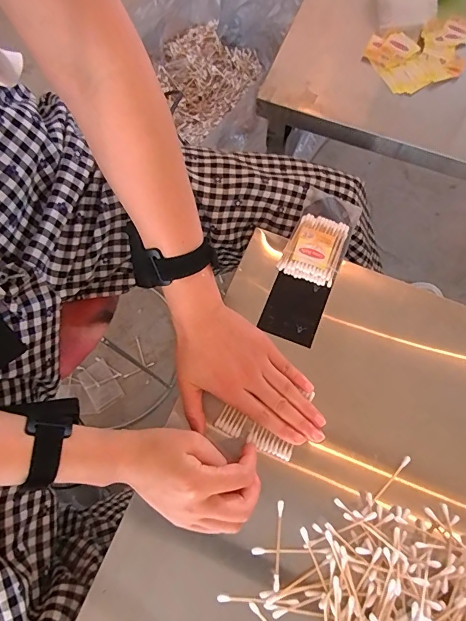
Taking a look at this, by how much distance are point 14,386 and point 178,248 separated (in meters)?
0.232

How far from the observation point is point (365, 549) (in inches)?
14.05

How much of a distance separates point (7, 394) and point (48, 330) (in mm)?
74

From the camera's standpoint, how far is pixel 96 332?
1.574 feet

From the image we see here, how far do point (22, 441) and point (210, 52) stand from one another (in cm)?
104.1

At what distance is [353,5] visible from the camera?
59.1 centimetres

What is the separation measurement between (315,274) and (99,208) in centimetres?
24.4

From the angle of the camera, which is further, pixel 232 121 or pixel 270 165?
pixel 232 121

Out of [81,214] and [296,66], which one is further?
[296,66]

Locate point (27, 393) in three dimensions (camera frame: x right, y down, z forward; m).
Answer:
(-0.222, 0.090, 0.430)

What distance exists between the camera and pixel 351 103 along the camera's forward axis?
1.743 ft

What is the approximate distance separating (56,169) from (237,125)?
621mm

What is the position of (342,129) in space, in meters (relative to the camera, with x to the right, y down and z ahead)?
(0.147, -0.244, 0.539)

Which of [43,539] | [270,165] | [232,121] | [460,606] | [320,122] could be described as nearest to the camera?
[460,606]

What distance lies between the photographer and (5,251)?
37.2 cm

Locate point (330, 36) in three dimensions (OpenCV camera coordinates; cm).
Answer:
(14.0, -39.2, 57.3)

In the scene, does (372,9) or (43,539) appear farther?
(372,9)

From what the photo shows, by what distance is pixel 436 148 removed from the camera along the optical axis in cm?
51.4

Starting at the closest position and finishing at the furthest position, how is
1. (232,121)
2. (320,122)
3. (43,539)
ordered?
(43,539)
(320,122)
(232,121)

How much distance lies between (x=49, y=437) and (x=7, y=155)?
0.790 feet

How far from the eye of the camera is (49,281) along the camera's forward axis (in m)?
0.410

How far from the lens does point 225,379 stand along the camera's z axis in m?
0.385

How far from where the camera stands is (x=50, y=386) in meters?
0.454
